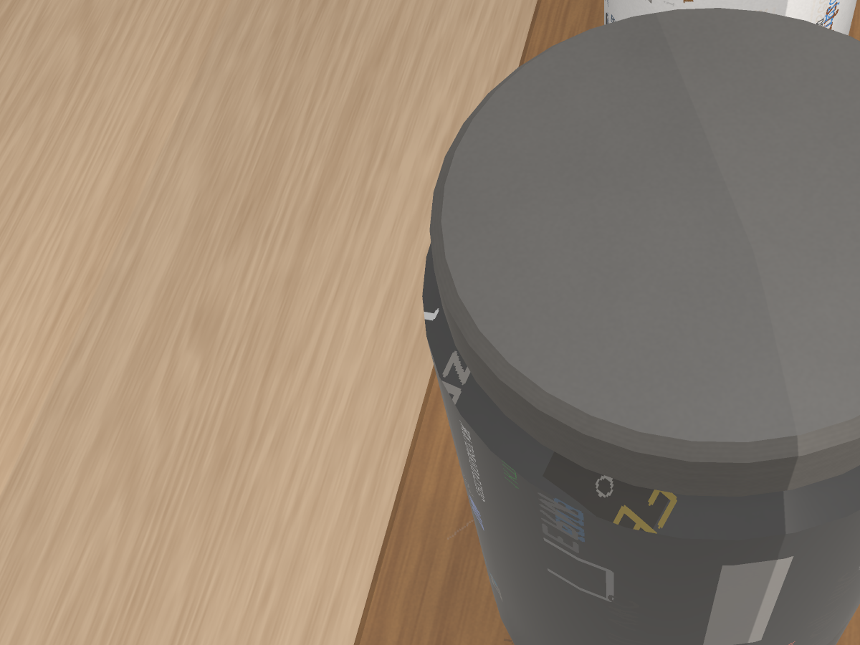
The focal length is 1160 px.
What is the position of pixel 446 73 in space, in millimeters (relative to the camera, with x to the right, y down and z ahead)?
(20, -312, 1449)

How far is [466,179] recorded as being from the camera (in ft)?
0.578

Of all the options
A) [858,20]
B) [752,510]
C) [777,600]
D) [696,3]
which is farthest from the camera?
[858,20]

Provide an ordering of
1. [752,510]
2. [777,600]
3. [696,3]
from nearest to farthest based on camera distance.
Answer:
1. [752,510]
2. [777,600]
3. [696,3]

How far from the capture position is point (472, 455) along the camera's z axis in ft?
0.618

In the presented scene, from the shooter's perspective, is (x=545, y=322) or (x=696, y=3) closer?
(x=545, y=322)

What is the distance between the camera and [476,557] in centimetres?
30.3

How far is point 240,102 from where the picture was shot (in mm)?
1469

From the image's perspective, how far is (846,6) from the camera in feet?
1.063

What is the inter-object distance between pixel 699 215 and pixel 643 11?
6.87 inches

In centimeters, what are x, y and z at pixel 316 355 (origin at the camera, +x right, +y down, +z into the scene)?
(-12.3, 3.6, 125.6)

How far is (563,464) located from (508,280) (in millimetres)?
28

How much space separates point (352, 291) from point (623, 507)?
3.729 ft

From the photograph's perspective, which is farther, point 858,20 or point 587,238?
point 858,20

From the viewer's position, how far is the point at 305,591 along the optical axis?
1.117 metres

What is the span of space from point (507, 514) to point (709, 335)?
0.054m

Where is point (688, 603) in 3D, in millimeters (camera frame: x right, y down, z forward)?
(42, 46, 187)

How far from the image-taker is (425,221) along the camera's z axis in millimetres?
1332

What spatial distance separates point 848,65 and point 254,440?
1074mm

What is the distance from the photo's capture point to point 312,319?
1.281 metres

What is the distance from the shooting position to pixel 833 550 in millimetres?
174

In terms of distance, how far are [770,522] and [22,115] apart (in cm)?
149.6

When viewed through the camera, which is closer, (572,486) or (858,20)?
(572,486)
